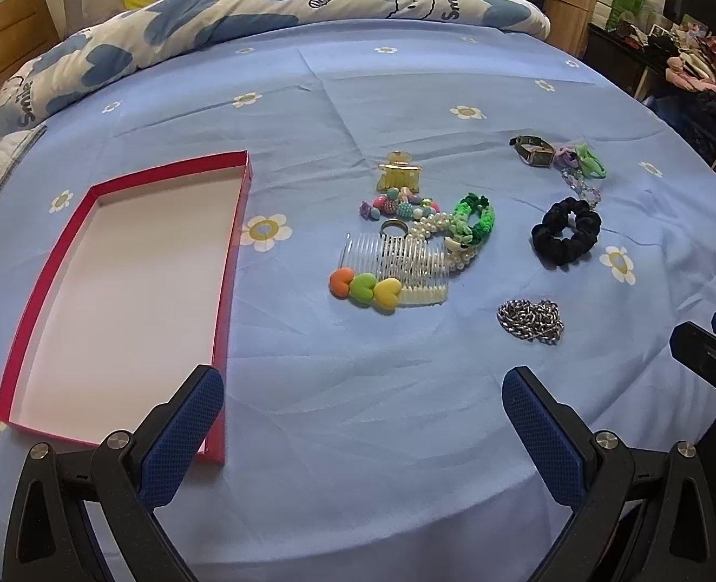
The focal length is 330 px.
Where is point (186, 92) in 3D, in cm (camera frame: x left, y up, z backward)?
(31.3, 35.2, -46.9)

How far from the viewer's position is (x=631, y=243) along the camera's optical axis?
26.1 centimetres

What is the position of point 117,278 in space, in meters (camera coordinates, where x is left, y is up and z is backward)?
(0.217, 0.008, -0.246)

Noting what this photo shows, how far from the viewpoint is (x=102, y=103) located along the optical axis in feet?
1.634

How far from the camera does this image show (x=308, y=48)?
22.68 inches

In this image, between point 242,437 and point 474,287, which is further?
point 474,287

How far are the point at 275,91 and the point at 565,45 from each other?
2.030 metres

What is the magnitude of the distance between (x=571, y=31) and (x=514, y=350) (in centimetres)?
224.2

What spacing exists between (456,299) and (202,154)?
33.2 cm

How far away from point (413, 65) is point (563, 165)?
35.6 cm

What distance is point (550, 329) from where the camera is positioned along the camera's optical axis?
0.216 meters

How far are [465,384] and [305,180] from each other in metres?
0.239

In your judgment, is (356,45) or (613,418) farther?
(356,45)

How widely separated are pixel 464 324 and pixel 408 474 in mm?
109

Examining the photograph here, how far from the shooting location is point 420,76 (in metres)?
0.487

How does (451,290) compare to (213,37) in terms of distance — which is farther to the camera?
(213,37)

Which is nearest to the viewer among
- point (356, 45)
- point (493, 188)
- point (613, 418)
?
point (613, 418)

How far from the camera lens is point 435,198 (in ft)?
0.998

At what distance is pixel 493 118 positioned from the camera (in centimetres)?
40.9

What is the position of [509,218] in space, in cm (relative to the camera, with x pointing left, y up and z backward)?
(-14.3, 6.8, -28.9)

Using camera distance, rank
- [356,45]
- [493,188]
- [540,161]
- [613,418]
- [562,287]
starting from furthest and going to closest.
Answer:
[356,45], [540,161], [493,188], [562,287], [613,418]

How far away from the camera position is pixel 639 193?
0.322 meters

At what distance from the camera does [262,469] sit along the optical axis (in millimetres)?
165
